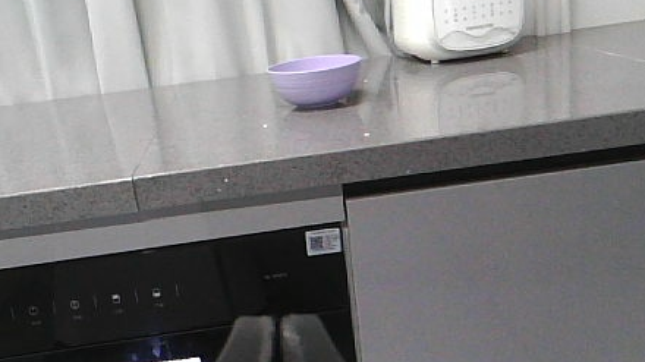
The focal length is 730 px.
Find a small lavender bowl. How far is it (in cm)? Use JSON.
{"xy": [311, 82], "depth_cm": 97.5}
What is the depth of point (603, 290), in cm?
87.6
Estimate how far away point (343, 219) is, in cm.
83.8
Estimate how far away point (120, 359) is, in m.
0.878
